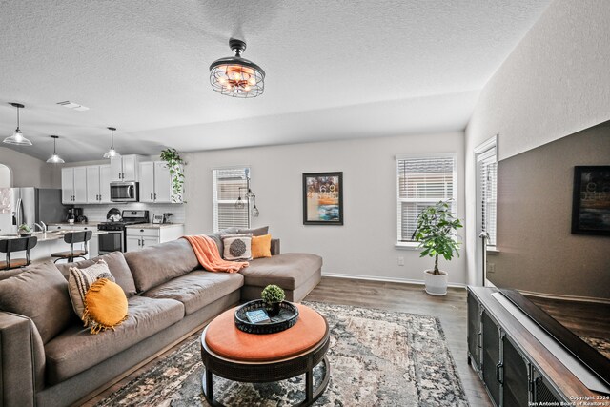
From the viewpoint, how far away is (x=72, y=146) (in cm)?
605

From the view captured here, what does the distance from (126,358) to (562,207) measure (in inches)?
116

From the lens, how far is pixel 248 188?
5539mm

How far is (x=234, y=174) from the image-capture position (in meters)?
5.68

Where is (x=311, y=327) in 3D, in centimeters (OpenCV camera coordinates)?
(5, 91, 205)

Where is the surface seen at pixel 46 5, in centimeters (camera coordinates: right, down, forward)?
(-170, -131, 184)

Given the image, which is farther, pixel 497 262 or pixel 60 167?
pixel 60 167

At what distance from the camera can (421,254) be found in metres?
3.99

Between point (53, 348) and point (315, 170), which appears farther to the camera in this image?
point (315, 170)

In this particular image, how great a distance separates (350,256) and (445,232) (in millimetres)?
1604

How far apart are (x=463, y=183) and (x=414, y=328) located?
247cm

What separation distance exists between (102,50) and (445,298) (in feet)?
15.3

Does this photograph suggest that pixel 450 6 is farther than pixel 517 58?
No

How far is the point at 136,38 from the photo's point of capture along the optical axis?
221 cm

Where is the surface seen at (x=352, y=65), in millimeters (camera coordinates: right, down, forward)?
(449, -1315, 2660)

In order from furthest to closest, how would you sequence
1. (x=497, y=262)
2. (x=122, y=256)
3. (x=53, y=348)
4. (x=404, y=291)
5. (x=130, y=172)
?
1. (x=130, y=172)
2. (x=404, y=291)
3. (x=122, y=256)
4. (x=497, y=262)
5. (x=53, y=348)

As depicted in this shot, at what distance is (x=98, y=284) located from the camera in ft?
7.02

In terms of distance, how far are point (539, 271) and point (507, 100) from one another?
5.34 feet

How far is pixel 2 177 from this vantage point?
6.33 metres

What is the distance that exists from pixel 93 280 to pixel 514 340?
287cm

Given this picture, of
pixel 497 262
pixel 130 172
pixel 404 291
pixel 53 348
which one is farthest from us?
pixel 130 172

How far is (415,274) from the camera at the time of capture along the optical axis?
4.54 metres

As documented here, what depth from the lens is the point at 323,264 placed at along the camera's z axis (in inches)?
199
